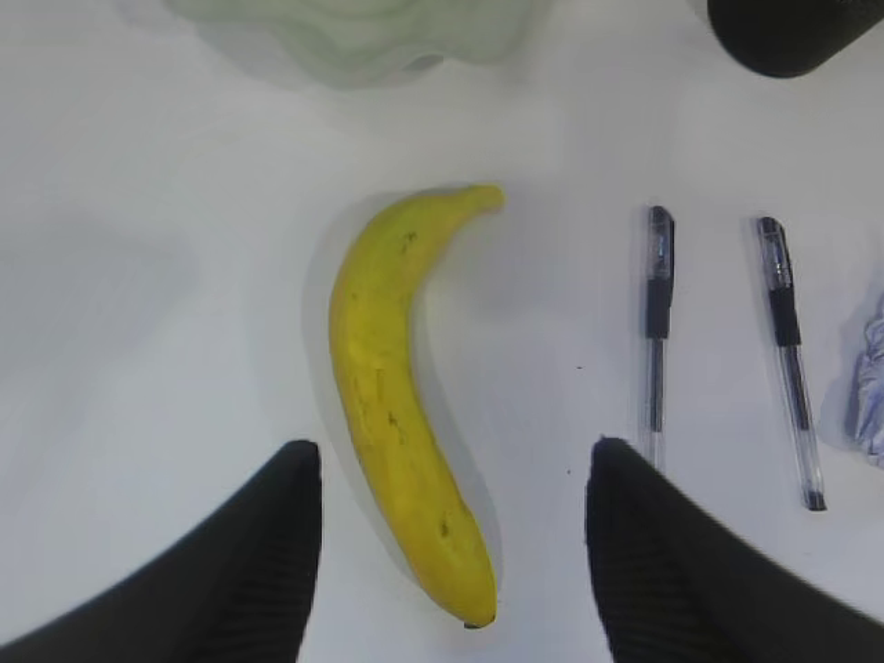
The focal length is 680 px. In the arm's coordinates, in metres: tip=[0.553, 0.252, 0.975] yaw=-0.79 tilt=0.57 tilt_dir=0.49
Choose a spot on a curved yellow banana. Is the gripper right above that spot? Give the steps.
Curved yellow banana: at (402, 401)
Going straight down, the gripper lands at: (377, 453)
Offset right in the picture ≈ 0.010 m
Offset up in the picture ≈ 0.021 m
Picture right, in the arm's axes = (cos(yaw), sin(yaw)) = (cos(-0.79), sin(-0.79)) = (0.704, -0.710)
Picture up, in the arm's axes = (-sin(yaw), cos(yaw)) = (0.710, 0.704)
Move = offset right × picture right + offset up × picture up = 0.010 × (0.704, -0.710) + 0.021 × (0.710, 0.704) = (0.022, 0.008) m
Target = tip + move = (0.553, 0.252) + (0.022, 0.008) = (0.575, 0.260) m
Distance to move = √(0.022² + 0.008²) = 0.023 m
Lined up (within 0.02 m)? 0.023 ≥ 0.02, so no
